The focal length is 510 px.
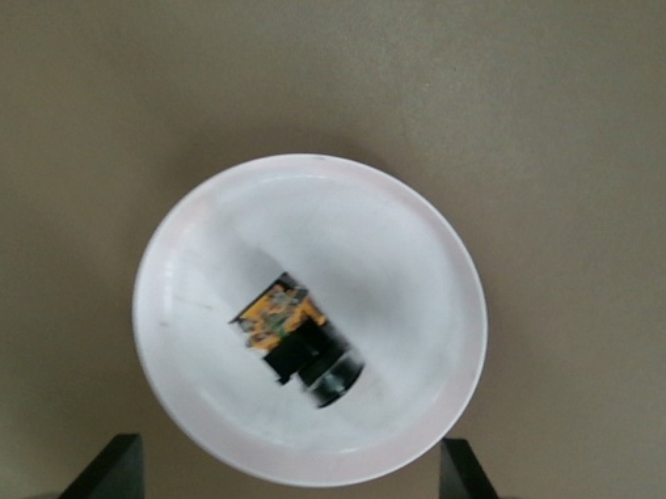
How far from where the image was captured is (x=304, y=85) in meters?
0.25

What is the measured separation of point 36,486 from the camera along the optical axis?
0.33 metres

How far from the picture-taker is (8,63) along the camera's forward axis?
266mm

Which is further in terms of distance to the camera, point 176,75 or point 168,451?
point 168,451

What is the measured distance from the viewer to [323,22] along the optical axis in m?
0.24

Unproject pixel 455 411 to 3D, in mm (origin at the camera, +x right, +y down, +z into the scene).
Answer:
(65, 86, 265)

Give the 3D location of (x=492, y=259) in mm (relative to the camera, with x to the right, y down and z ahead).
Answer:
(82, 5, 262)

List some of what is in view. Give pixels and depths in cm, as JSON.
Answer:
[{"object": "orange switch", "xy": [296, 338], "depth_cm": 24.8}, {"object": "pale pink plate", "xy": [431, 263], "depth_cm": 25.9}]

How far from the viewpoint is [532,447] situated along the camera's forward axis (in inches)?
11.16

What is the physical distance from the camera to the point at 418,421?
10.91 inches

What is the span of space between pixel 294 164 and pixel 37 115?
0.474 ft

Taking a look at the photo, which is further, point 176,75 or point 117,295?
point 117,295

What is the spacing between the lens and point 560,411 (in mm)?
277

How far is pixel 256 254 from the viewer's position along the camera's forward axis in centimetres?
27.1

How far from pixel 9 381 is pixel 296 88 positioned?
253mm

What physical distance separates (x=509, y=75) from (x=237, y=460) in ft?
0.82

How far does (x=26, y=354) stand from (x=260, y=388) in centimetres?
14.8

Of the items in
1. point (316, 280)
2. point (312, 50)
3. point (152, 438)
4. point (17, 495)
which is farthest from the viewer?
point (17, 495)
